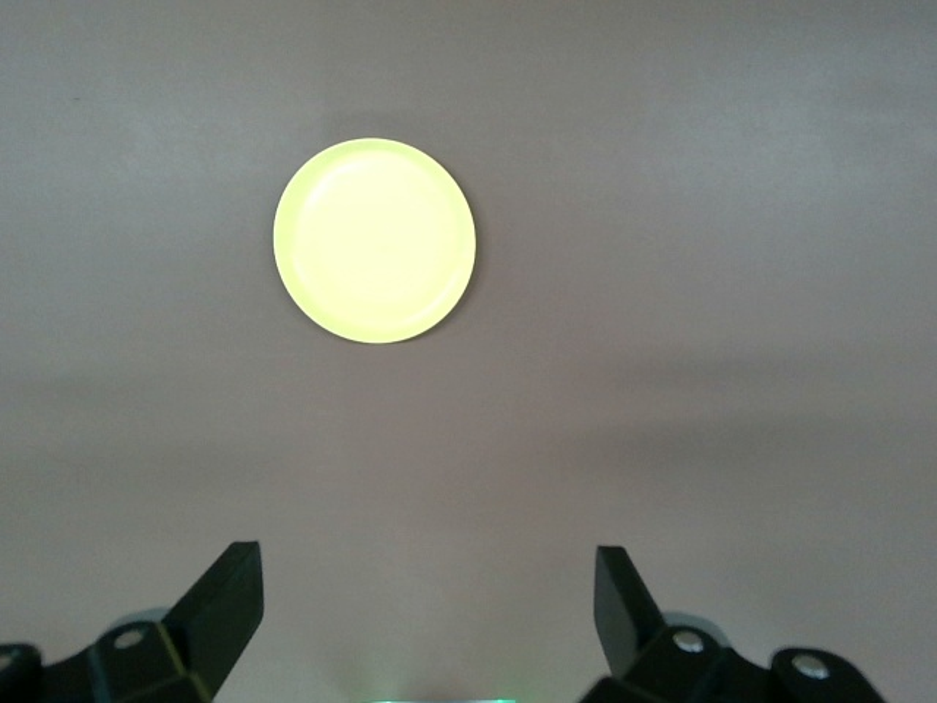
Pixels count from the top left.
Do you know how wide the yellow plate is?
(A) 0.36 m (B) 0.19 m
B
